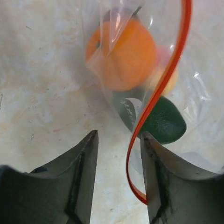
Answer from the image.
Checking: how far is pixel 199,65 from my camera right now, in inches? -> About 14.2 in.
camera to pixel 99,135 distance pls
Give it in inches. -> About 10.4 in.
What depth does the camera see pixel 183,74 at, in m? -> About 0.341 m.
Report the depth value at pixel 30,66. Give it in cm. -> About 23.9 cm.
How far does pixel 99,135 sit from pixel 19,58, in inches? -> About 5.8 in.
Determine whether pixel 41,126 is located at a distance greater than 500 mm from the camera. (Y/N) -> N.
